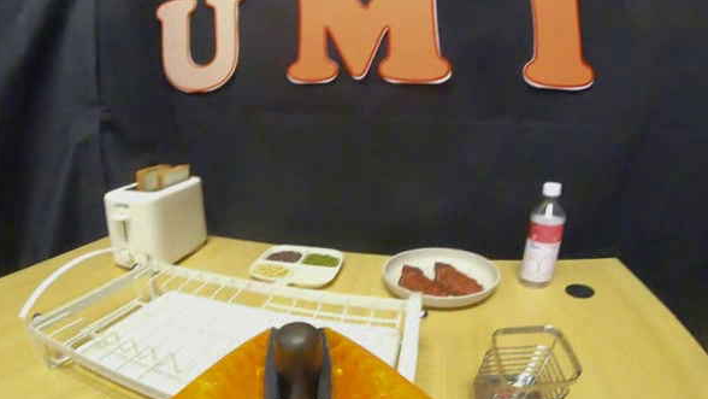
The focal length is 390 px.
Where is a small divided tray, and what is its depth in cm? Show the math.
Pixel: (298, 264)
Opposite edges: (254, 261), (339, 271)
Apparent size = √((339 - 254)² + (271 - 261)²) = 86 px
Actual size ≈ 15.4 cm
Distance from the camera = focal length · actual size / apparent size = 390 · 15.4 / 86 = 69.8 cm
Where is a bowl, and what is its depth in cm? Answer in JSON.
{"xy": [441, 279], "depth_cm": 58.8}
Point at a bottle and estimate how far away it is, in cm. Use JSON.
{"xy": [543, 235], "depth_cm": 52.6}
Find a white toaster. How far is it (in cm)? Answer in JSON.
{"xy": [155, 218], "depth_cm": 62.0}
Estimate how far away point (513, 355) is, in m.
0.373
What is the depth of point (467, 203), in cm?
72.6
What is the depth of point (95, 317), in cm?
45.4
